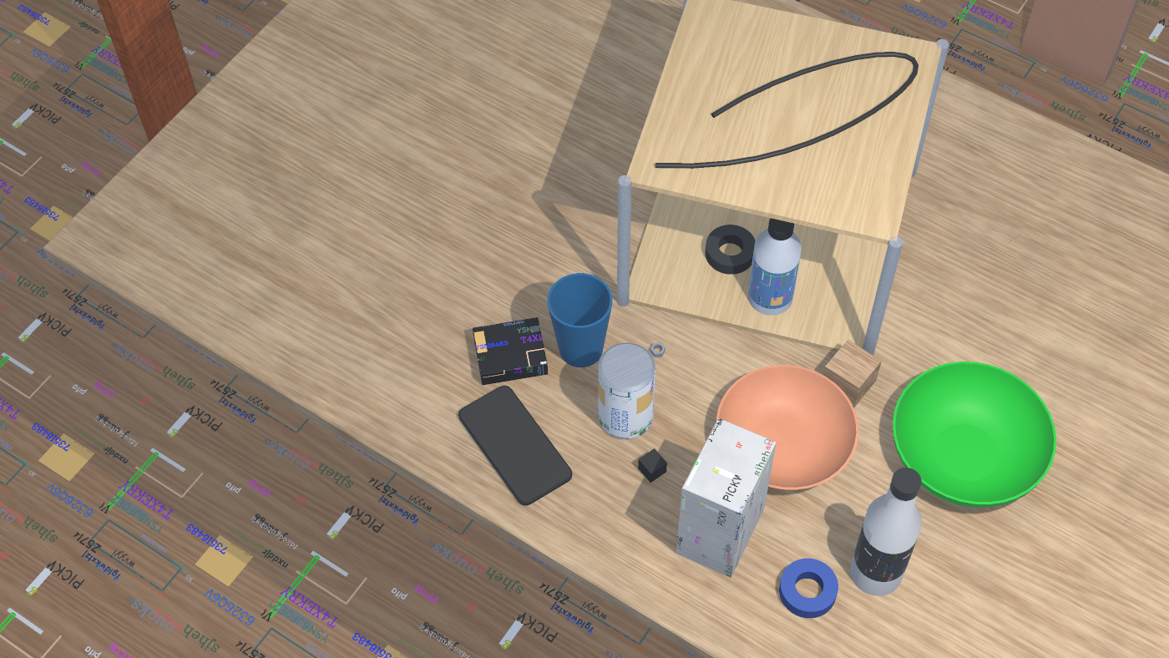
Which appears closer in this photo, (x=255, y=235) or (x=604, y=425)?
(x=604, y=425)

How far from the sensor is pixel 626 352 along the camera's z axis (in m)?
1.950

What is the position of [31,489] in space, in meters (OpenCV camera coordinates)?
(-0.940, 0.273, 2.873)

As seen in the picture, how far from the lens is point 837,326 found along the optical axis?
2.099 m

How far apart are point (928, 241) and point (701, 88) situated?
1.301ft

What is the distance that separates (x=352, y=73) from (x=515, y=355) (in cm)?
52.9

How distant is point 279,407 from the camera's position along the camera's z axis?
295.2 centimetres

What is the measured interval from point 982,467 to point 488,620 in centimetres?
101.7

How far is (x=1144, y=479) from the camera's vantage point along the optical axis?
6.539 feet

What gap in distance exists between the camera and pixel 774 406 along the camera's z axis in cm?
204.4

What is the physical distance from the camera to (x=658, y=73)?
2329mm

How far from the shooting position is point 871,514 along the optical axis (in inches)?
71.18

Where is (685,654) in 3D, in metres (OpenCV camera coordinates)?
(0.162, 0.521, 2.706)

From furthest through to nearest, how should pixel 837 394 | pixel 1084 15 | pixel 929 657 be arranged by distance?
pixel 1084 15, pixel 837 394, pixel 929 657

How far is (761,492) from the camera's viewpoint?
1881 mm

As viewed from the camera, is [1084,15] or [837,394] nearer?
[837,394]

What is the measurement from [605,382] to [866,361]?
1.075 feet
